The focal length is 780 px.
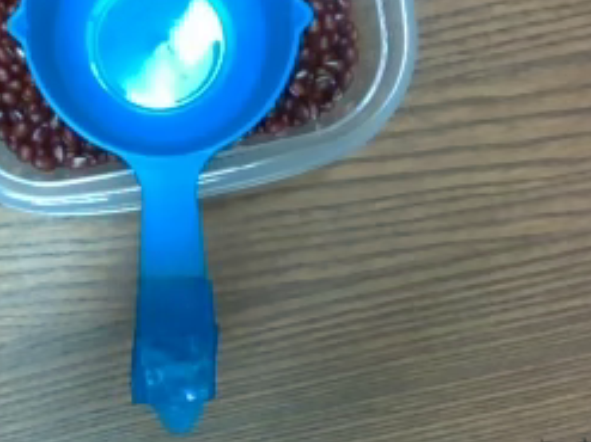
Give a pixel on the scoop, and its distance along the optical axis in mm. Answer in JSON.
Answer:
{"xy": [161, 32], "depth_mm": 271}

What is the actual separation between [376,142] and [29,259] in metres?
0.15

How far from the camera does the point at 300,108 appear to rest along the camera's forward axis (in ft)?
0.90

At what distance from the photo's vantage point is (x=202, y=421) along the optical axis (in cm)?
32.5

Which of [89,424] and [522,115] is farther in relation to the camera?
[522,115]

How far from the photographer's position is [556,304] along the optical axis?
0.35 m

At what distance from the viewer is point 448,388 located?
13.49 inches

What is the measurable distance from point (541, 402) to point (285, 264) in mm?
127

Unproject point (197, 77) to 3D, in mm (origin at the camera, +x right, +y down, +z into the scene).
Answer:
(-35, -51, 274)

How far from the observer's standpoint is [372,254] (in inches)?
13.05

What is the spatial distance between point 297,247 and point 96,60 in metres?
0.11

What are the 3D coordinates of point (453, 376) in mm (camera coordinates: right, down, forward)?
(65, 66, 343)

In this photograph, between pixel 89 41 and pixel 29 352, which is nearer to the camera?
pixel 89 41

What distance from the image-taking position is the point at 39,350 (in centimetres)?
30.9

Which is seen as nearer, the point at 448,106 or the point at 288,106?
the point at 288,106

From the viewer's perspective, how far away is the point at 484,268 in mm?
341

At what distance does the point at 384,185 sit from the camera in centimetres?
33.0

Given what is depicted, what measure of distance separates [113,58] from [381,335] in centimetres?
16.0
